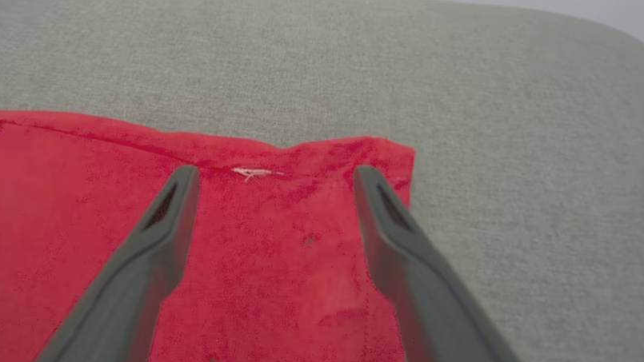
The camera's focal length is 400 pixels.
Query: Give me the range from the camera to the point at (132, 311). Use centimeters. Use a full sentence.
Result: Seen from the camera, the point at (132, 311) lies at a depth of 6.7 cm.
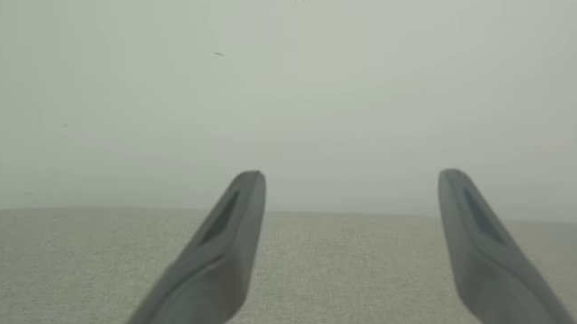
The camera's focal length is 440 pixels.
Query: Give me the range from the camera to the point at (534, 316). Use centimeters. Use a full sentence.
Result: Seen from the camera, the point at (534, 316) lies at a depth of 6.2 cm.
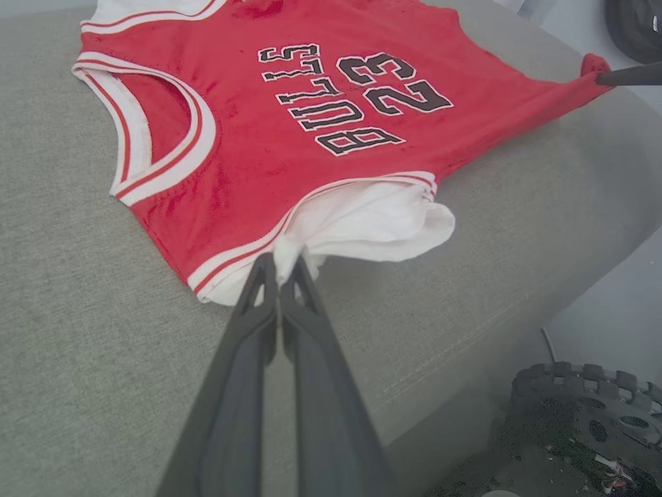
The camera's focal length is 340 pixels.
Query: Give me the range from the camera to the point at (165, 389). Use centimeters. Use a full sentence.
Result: Seen from the camera, the point at (165, 389) lies at a depth of 17.0 cm.
